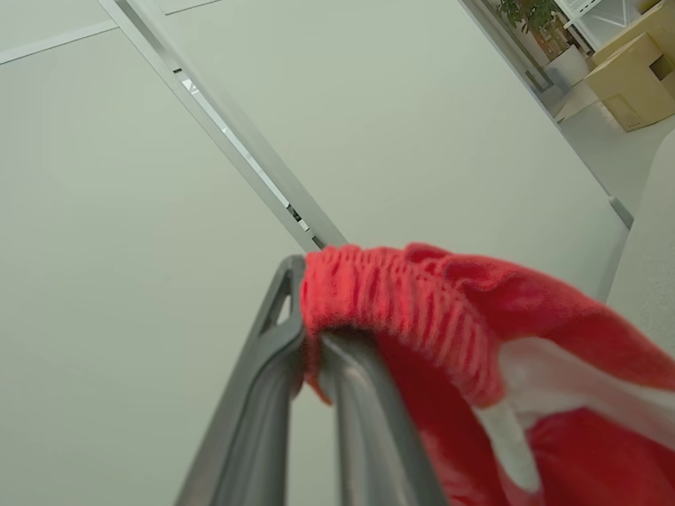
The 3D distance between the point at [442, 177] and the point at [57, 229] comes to 761 mm.
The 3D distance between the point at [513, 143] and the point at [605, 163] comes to 1581 mm.
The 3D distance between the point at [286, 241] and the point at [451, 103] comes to 623 mm.
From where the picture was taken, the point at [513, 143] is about 1174 mm away.
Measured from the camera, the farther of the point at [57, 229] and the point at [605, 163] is the point at [605, 163].
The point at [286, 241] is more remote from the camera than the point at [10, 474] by 292 mm.
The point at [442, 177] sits 979 mm from the camera.
